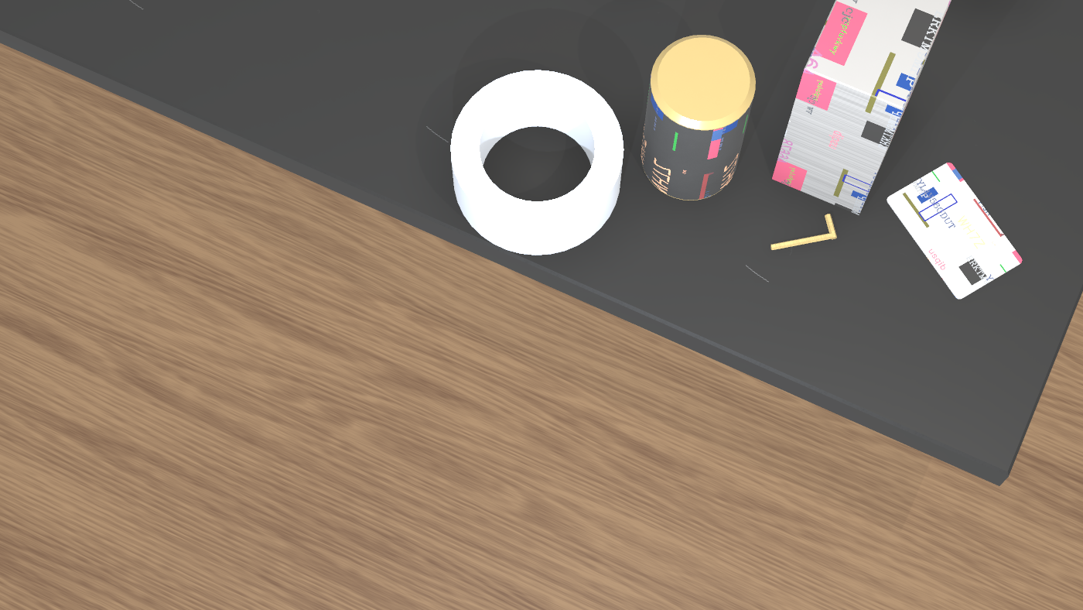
**Question:** At what distance from the camera does the can at (696, 116) appear?
**Answer:** ~1.19 m.

**Question:** How far does the camera sit from the box at (855, 96)?
**Answer:** ~1.15 m.

**Question:** Is distance camera to the card at (954, 231) smaller than 0.7 m?
**Answer:** No.

**Question:** Please tell me the depth of the surface at (1074, 323) as seen from the camera.
**Answer:** ~2.04 m.

